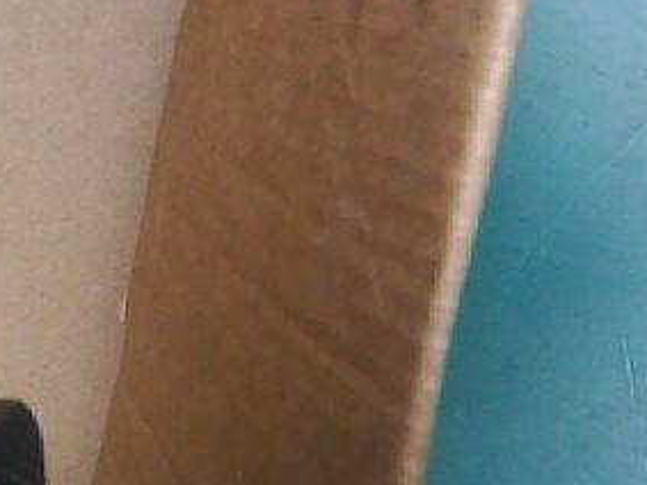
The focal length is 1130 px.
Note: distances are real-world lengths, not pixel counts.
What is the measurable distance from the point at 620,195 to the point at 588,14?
0.113 ft

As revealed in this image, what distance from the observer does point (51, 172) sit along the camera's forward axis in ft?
0.727

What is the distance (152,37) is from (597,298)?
0.324 feet

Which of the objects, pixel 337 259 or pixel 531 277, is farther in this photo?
pixel 531 277

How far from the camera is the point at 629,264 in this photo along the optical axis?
0.214 meters

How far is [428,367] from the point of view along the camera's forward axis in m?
0.113

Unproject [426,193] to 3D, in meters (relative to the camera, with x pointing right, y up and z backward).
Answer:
(0.011, 0.005, -0.115)

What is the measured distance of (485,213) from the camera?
0.216 metres

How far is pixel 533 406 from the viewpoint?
0.220m

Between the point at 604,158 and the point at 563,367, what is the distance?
0.041m

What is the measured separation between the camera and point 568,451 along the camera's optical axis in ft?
0.723

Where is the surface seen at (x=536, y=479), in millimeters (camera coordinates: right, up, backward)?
(41, -46, -222)

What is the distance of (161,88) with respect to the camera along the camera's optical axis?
216mm

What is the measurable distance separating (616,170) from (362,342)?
105 mm

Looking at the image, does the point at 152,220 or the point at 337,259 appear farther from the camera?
the point at 152,220

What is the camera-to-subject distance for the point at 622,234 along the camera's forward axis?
8.39 inches

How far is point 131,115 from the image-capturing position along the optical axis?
218 mm

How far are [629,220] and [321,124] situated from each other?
94mm

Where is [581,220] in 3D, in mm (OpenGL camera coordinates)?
(49, 4, -214)

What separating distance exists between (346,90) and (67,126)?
0.100 metres
